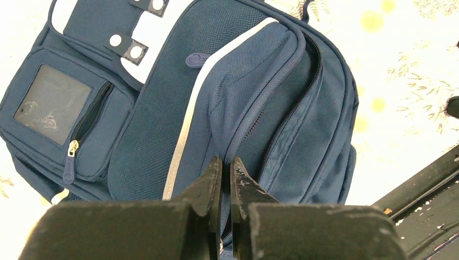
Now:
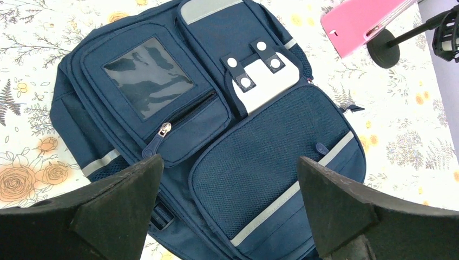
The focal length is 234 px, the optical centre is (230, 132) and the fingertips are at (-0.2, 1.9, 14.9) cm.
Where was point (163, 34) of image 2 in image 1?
[47, 56]
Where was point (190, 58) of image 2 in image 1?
[78, 63]
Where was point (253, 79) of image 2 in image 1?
[143, 42]
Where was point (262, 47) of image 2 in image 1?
out of view
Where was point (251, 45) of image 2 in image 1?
[129, 2]
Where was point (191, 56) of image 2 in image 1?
[78, 60]
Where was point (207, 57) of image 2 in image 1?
[91, 53]
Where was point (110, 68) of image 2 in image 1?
[18, 115]
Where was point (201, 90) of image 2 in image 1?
[97, 89]
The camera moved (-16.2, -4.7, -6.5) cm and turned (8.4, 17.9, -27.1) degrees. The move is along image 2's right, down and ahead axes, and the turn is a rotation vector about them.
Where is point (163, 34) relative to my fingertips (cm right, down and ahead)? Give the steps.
Same point in image 1: (47, 56)
Lens distortion: small
With the camera's turn undone = (47, 56) rotated by (-8.4, -17.9, 27.1) degrees = (-17, -38)
Disparity in x = -17 - 163 = -180 px
Pixels from centre = -17 - 230 = -247 px
Depth = (focal length × move right - pixels from centre × move ahead) / disparity = (234 × (-16.2) - (-247) × (-6.5)) / (-180) = (-3790.8 - 1605.5) / (-180) = -5396.3 / (-180) = 30.0 cm
Right of the camera = (x - centre x) × depth / focal length = (163 - 230) × 30.0 / 234 = -8.6 cm
Down from the camera = (y - centre y) × depth / focal length = (34 - 132) × 30.0 / 234 = -12.6 cm
Offset = (right, down, depth) - fingertips = (-8.6, -12.6, 30.0) - (-0.2, 1.9, 14.9) = (-8.4, -14.5, 15.1) cm
Between the fingers? no
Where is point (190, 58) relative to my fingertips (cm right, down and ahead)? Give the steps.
Same point in image 1: (78, 63)
Lens distortion: small
With the camera's turn undone = (78, 63) rotated by (-8.4, -17.9, 27.1) degrees = (19, -8)
Disparity in x = 19 - 190 = -171 px
Pixels from centre = 19 - 230 = -211 px
Depth = (focal length × move right - pixels from centre × move ahead) / disparity = (234 × (-16.2) - (-211) × (-6.5)) / (-171) = (-3790.8 - 1371.5) / (-171) = -5162.3 / (-171) = 30.2 cm
Right of the camera ≈ -5.2 cm
Down from the camera ≈ -9.7 cm
Offset = (right, down, depth) - fingertips = (-5.2, -9.7, 30.2) - (-0.2, 1.9, 14.9) = (-5.0, -11.6, 15.3) cm
Between the fingers? no
